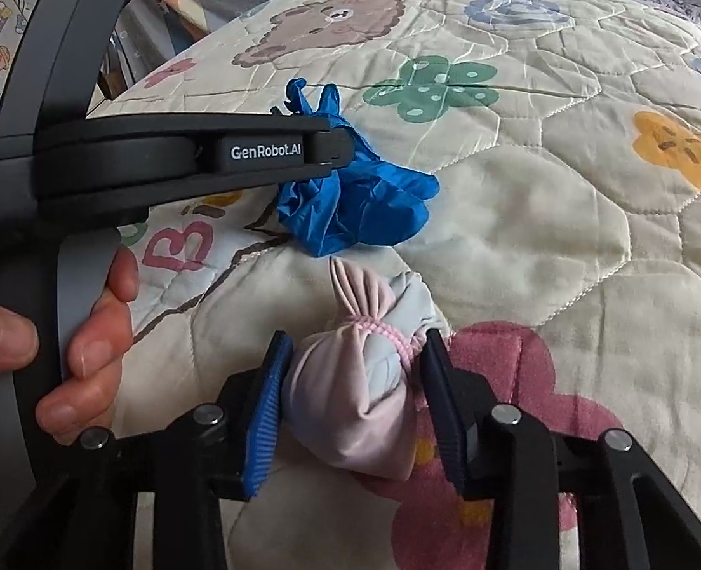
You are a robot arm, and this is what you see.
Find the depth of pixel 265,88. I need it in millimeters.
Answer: roughly 291 mm
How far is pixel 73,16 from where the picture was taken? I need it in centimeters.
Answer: roughly 6.0 cm
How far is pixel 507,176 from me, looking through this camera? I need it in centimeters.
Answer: roughly 16.6 cm
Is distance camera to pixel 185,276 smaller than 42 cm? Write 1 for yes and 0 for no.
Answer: 1
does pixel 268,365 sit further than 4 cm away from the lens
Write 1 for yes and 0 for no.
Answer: 1
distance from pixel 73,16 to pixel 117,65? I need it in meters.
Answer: roughly 2.541 m
